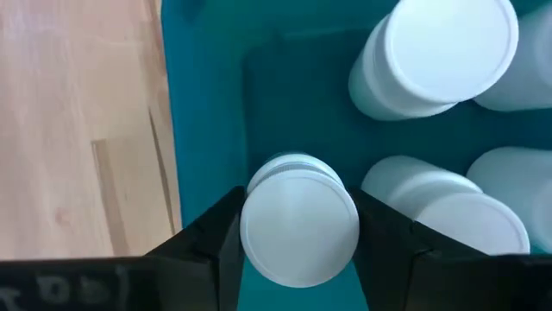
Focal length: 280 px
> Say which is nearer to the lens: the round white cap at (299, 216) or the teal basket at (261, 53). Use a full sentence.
Between the round white cap at (299, 216) and the teal basket at (261, 53), the one closer to the camera is the round white cap.
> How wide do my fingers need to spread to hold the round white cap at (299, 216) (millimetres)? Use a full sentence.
Side to side, the width of the round white cap at (299, 216) is about 35 millimetres.
